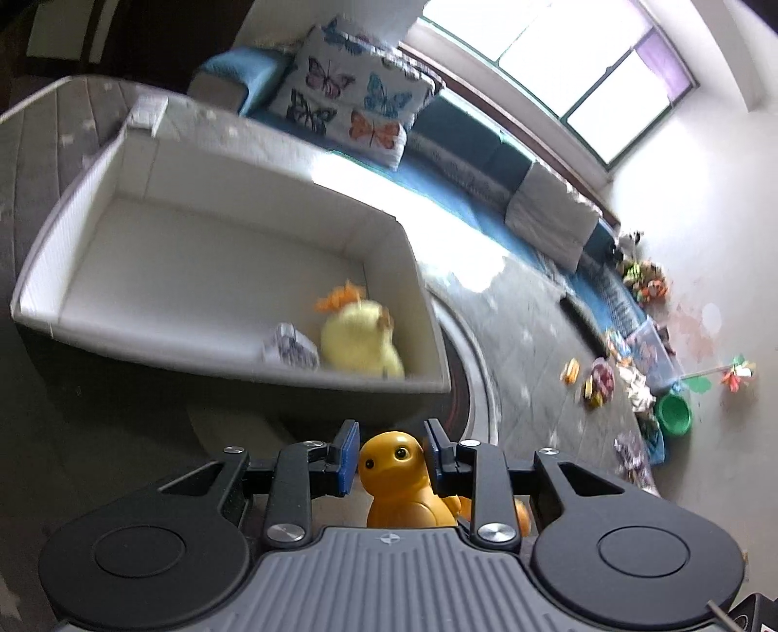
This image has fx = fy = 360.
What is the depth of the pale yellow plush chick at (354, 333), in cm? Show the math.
Physical span ≈ 5.4 cm
Endpoints: (320, 342), (393, 325)
Span in the image = √((393 - 320)² + (342 - 325)²) = 75 px
Distance = focal length × physical span / span in the image = 360 × 5.4 / 75 = 25.9 cm
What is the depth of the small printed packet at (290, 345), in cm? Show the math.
Physical span ≈ 3.4 cm
Endpoints: (267, 342), (317, 349)
Span in the image = √((317 - 267)² + (349 - 342)²) = 50 px
Distance = focal length × physical span / span in the image = 360 × 3.4 / 50 = 24.5 cm
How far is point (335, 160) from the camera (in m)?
0.48
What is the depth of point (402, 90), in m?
1.25
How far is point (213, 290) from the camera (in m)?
0.25
